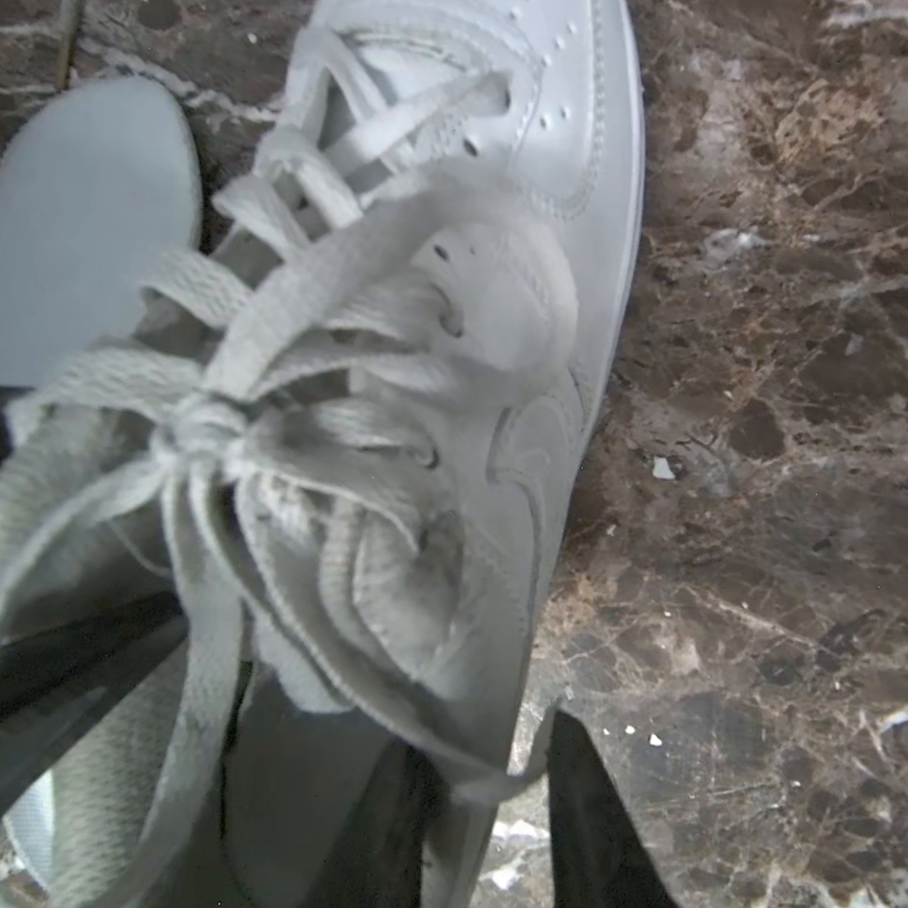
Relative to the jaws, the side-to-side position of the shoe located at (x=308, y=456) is 2.3 centimetres to the left.
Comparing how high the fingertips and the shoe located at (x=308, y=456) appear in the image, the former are lower.
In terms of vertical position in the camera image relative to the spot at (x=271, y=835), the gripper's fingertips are further up.
